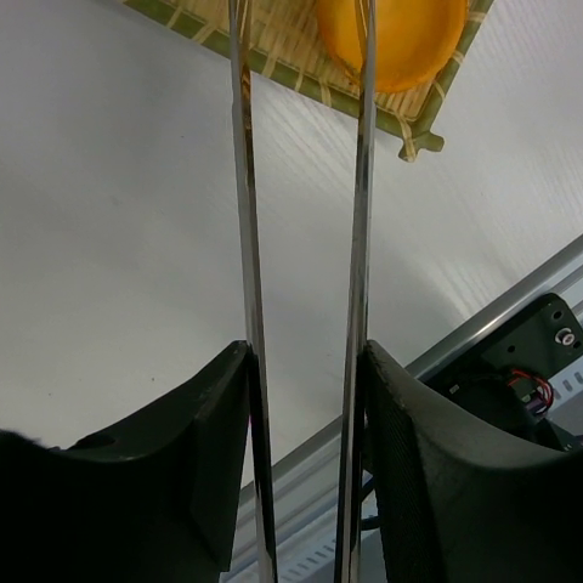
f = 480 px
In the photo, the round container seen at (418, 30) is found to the right of the gripper.
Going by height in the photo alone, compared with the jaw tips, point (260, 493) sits lower.
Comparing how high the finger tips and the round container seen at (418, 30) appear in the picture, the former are lower.
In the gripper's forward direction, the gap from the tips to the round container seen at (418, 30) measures 6 inches.
